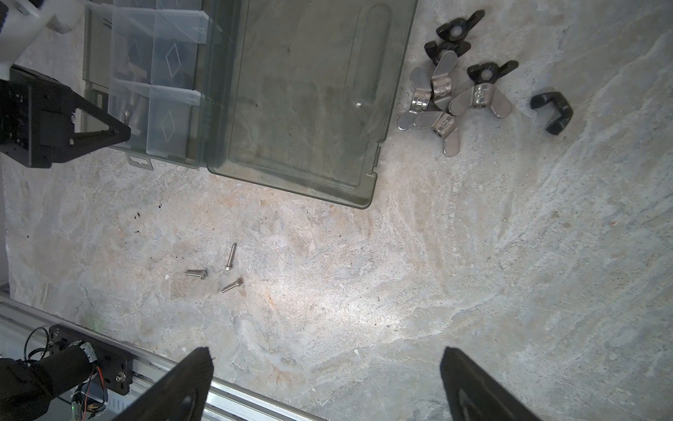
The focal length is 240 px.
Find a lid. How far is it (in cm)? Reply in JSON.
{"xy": [305, 60], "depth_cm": 27.9}
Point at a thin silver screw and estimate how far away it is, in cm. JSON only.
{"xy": [230, 264], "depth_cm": 33.5}
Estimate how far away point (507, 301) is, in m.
0.244
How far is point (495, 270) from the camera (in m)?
0.245
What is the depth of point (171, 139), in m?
0.321
